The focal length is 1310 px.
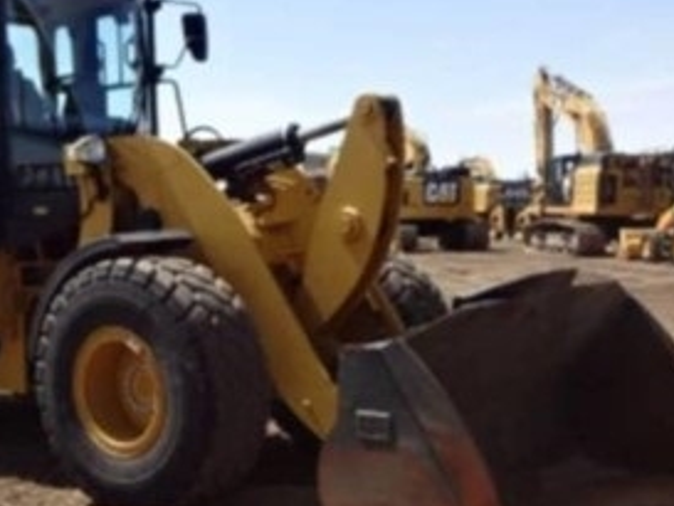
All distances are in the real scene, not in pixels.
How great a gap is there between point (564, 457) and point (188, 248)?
78.4 inches

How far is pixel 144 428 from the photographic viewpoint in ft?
19.8

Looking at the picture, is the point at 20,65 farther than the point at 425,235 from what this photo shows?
No

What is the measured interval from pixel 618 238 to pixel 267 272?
2738 cm

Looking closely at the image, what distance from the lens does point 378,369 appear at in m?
4.86

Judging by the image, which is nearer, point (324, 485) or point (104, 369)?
point (324, 485)

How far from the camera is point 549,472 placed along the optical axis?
598 cm

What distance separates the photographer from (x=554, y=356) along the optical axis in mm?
6079

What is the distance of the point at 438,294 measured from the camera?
739cm

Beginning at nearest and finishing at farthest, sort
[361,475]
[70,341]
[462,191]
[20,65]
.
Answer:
[361,475] < [70,341] < [20,65] < [462,191]

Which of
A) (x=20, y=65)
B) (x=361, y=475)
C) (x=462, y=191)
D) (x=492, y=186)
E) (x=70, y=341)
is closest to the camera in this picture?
(x=361, y=475)

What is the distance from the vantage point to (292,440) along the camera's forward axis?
717 centimetres

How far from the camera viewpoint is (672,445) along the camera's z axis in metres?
6.25

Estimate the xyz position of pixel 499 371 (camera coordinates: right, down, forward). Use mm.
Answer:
(690, 509, 5714)

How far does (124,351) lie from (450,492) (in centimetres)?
194

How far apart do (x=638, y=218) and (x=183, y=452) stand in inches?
1132

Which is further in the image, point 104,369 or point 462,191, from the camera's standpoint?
point 462,191

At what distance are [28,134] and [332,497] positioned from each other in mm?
3259

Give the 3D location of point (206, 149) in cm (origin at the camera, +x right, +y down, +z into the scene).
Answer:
(-76, -60, 766)

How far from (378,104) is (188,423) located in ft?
5.44

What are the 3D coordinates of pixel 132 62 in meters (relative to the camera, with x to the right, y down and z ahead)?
(-1.21, -1.12, 7.75)

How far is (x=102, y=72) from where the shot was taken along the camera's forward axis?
754cm

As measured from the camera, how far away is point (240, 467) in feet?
18.7
